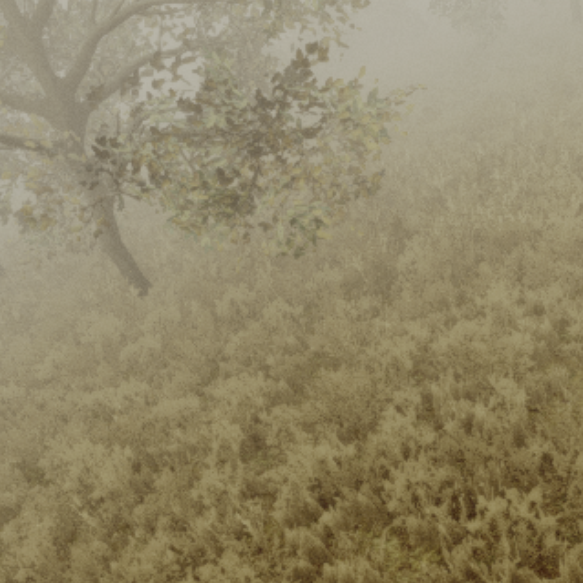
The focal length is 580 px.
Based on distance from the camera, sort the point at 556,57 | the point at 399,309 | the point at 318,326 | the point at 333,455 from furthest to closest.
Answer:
1. the point at 556,57
2. the point at 318,326
3. the point at 399,309
4. the point at 333,455

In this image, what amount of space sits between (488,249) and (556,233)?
110 cm

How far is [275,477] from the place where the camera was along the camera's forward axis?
499cm

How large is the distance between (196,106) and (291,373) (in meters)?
3.29

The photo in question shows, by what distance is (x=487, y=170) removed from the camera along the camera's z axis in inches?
384

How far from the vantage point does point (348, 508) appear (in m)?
4.63

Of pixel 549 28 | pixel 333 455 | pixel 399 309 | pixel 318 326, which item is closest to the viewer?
pixel 333 455

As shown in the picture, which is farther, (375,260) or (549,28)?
(549,28)

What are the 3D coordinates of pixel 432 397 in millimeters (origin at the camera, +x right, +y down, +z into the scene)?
(1415, 1069, 5701)

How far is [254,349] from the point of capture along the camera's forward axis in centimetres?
718

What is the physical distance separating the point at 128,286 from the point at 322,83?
20477mm

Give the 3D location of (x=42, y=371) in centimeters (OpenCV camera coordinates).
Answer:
(-351, 117, 846)

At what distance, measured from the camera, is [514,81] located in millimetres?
14416

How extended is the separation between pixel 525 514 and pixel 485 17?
1937cm

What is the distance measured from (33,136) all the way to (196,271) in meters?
4.82

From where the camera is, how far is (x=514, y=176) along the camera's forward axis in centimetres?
844

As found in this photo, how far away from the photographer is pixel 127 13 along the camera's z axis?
876cm

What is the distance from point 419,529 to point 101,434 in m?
4.01

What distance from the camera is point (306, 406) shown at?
5408 millimetres

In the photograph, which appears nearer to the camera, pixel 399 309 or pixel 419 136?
pixel 399 309

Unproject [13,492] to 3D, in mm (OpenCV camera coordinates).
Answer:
(-3043, 2235, 6485)

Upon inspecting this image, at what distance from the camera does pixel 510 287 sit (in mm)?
6093

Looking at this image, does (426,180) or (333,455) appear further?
(426,180)
